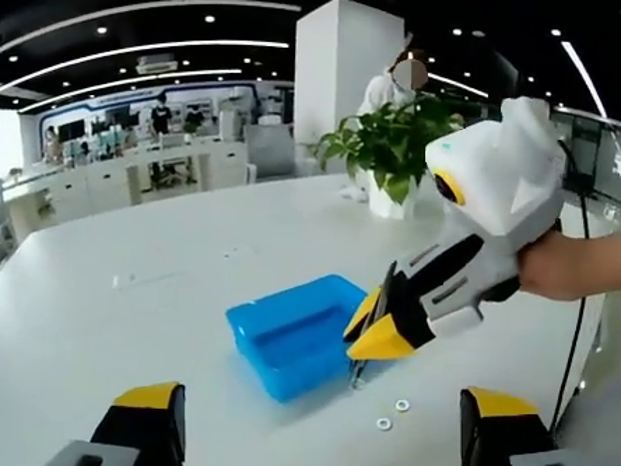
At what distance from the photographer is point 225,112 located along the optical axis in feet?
10.03

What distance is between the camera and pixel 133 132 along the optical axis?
4208 mm

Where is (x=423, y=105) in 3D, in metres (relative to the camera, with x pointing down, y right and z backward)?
(-0.328, 0.283, -0.665)

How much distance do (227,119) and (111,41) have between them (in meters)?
2.71

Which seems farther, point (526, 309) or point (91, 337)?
point (526, 309)

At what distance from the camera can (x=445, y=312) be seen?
158mm

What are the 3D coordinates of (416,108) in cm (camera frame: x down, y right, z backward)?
(-32.4, 26.8, -68.0)

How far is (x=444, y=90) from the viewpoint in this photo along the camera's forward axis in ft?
15.75

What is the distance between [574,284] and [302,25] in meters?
4.20

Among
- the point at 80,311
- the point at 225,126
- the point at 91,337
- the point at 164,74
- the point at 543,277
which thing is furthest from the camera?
the point at 164,74

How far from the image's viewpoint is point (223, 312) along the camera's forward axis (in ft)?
1.36

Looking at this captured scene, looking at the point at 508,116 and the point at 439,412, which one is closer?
the point at 508,116

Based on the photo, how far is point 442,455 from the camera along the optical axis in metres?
0.20

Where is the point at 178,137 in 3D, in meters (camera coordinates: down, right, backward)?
(-1.326, -1.838, -3.657)

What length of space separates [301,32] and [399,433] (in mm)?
4228

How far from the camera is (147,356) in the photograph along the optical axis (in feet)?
1.05

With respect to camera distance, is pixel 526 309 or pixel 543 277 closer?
pixel 543 277

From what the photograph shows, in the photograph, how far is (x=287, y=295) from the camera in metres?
0.38

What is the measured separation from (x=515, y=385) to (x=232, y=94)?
5.69 meters

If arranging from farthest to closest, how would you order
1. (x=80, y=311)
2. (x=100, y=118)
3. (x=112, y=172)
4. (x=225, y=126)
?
(x=100, y=118) > (x=225, y=126) > (x=112, y=172) > (x=80, y=311)

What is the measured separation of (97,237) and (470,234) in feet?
2.85

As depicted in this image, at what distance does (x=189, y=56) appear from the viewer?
4.39 meters

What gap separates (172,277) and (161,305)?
8.7cm
